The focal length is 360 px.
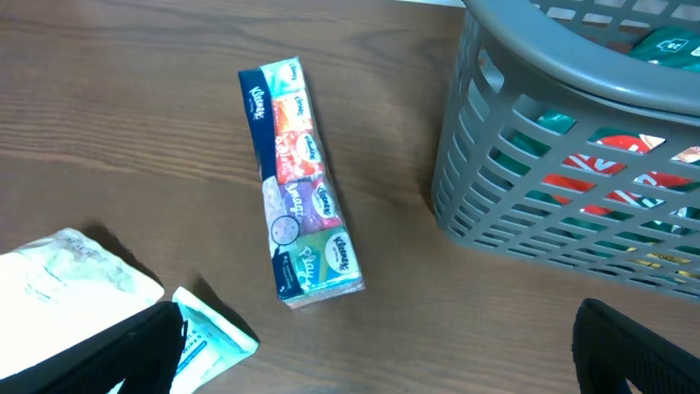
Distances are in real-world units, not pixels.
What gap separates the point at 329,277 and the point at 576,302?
252 millimetres

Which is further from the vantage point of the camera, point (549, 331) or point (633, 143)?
point (549, 331)

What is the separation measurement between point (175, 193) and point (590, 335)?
402 millimetres

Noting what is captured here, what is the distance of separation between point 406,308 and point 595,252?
17.3cm

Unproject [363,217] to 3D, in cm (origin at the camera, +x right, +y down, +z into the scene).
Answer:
(1.2, 2.1, 38.7)

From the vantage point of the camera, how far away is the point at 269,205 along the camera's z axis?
328 millimetres

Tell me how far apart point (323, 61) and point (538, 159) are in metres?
0.362

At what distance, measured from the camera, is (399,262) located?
36.7cm

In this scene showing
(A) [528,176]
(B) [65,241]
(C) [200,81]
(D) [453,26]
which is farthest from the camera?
(D) [453,26]

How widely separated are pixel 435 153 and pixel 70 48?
0.516 meters

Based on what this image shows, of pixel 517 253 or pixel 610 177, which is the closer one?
pixel 610 177

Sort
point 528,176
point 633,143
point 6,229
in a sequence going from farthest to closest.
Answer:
1. point 6,229
2. point 528,176
3. point 633,143

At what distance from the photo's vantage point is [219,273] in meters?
0.356

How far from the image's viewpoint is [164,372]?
0.090m

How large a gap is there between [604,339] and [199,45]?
553mm

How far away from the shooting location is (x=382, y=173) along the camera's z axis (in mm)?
412

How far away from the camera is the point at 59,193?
38.9 centimetres

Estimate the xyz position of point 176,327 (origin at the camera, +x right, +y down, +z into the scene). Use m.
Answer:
(-0.046, 0.034, 0.093)

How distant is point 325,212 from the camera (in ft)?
1.063

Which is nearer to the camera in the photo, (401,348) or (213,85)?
(401,348)

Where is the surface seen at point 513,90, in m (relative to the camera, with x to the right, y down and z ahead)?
(0.075, -0.050, 0.165)

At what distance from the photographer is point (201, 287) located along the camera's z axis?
349 millimetres

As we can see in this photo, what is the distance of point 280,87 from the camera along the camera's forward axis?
0.386 meters
